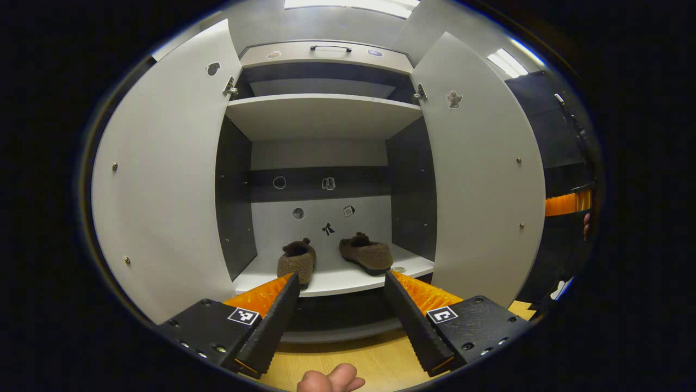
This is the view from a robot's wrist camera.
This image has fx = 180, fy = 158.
### Of the two, the point at (x=234, y=287) and the open shoe cabinet at (x=321, y=111), which is closest to the camera?
the point at (x=234, y=287)

### From the camera's point of view, is the point at (x=269, y=188) more than 100cm away?
no

### I'm wondering how far the open shoe cabinet at (x=321, y=111) is from the point at (x=343, y=240). Give it in centimetres.
~41.4cm

### Could you estimate how far the point at (x=377, y=281) is from the camera? Give it in centimetres.
~35.0cm

### Distance from the point at (x=360, y=89) to the point at (x=234, y=287)? Give it in centimetres.
~73.1cm

### Under 40cm from the camera, the point at (x=212, y=179)?
yes

### Is it the point at (x=434, y=85) or the point at (x=360, y=89) that's closer to the camera?
the point at (x=434, y=85)

